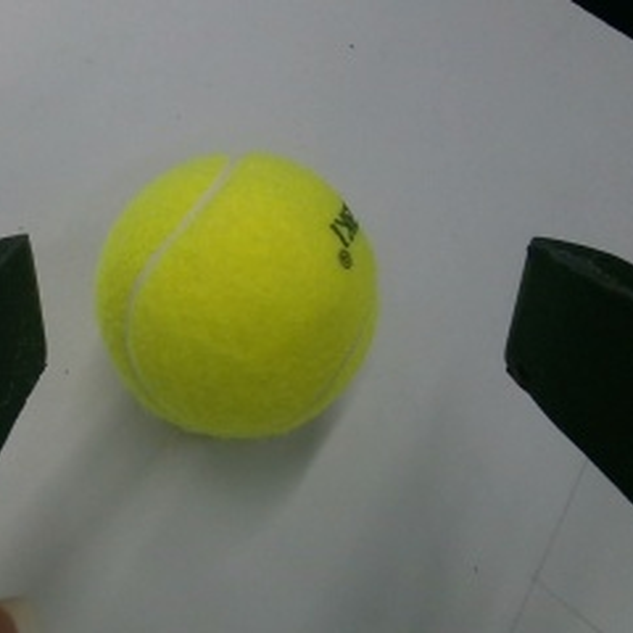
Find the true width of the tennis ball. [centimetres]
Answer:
6.0
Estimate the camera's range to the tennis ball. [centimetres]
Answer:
10.8
